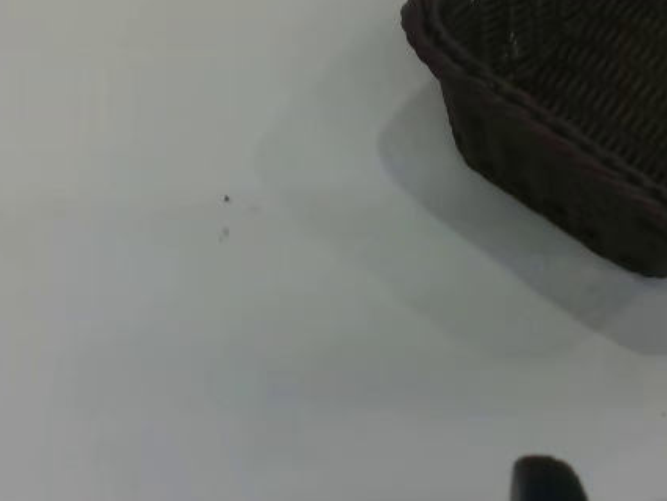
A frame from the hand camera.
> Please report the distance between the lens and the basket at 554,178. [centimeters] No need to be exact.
Somewhere near 44 centimeters.
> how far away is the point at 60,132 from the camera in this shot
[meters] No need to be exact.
The camera is 0.54 meters from the point at 60,132.
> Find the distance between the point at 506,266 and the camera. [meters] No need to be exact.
Its depth is about 0.48 meters.
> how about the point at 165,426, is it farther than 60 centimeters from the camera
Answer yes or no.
No.
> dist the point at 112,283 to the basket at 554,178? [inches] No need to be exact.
I'd say 9 inches.
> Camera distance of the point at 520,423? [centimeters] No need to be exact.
About 44 centimeters from the camera.
